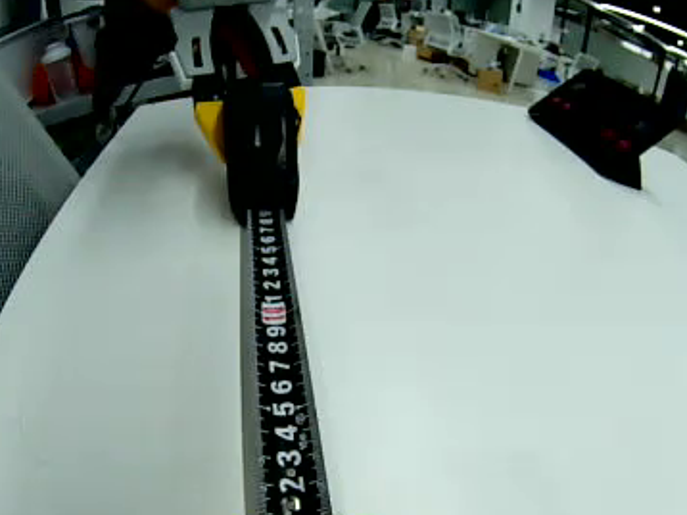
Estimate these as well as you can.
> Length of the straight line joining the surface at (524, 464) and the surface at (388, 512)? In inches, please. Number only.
2.4
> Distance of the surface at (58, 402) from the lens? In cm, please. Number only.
13.6
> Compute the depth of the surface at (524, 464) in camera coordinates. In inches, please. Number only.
5.3
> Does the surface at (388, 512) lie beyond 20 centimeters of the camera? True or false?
False.
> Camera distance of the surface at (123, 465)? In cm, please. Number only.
12.0
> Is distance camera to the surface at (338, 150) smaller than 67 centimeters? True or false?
True.
